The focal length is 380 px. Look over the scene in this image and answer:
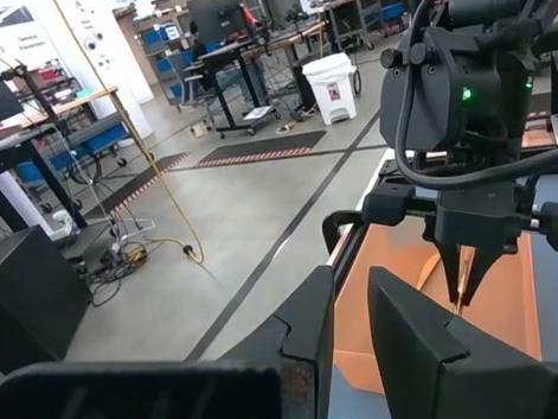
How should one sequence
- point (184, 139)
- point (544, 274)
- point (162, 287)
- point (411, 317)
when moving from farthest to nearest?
point (184, 139)
point (162, 287)
point (544, 274)
point (411, 317)

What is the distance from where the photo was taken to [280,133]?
4.114 metres

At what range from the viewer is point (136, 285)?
2.448 meters

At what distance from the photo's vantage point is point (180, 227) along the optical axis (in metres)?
2.961

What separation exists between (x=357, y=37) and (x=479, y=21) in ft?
19.061

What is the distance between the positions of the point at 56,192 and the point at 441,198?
3.362 metres

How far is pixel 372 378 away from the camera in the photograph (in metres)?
0.342

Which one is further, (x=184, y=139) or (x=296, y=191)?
(x=184, y=139)

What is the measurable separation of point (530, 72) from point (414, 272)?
282 millimetres

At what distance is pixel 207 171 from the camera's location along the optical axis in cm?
387.1

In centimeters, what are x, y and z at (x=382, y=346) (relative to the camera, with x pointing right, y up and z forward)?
(2.4, -3.2, 8.7)

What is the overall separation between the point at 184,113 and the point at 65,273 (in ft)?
12.942

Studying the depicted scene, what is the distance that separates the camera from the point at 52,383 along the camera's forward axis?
0.036 metres

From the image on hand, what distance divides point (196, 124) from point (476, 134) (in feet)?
17.881

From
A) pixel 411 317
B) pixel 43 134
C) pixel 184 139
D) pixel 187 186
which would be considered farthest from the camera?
pixel 184 139

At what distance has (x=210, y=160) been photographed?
413.8 cm

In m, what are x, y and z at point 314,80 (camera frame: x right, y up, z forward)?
(0.340, 1.212, 3.601)

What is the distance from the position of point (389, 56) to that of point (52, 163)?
3.727m

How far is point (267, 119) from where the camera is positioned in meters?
4.747

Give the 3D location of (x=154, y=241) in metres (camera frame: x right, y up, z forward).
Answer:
(-0.902, -0.236, 2.904)

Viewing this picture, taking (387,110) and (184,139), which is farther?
(184,139)

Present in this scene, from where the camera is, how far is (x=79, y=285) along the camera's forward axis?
2.430 meters

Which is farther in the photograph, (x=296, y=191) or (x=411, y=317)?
(x=296, y=191)
